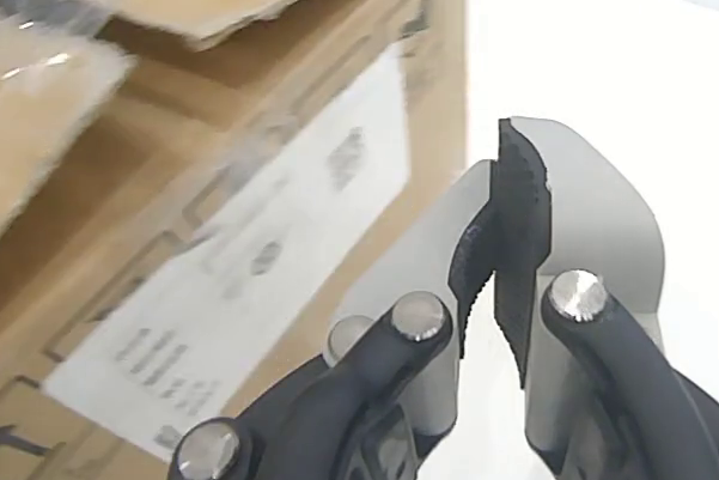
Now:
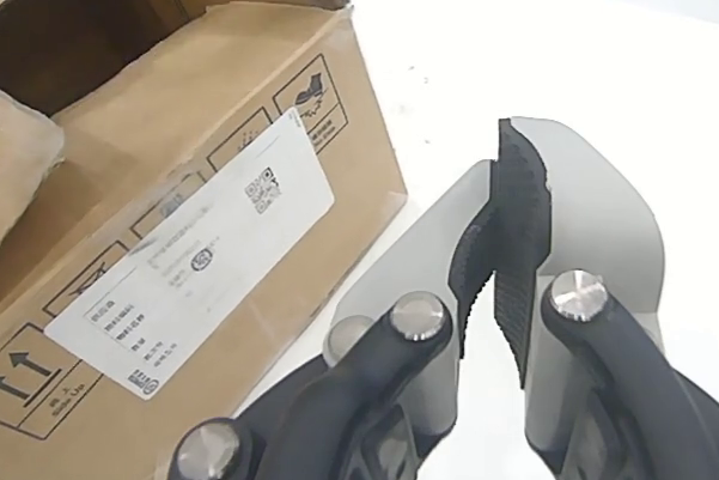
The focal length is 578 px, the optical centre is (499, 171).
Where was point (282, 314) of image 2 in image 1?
hidden
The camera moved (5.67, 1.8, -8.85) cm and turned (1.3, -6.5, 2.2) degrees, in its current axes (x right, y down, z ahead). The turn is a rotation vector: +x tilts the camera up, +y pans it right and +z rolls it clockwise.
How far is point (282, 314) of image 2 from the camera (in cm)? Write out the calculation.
Same point in image 1: hidden, so can't triangulate
Depth ≈ 32.2 cm
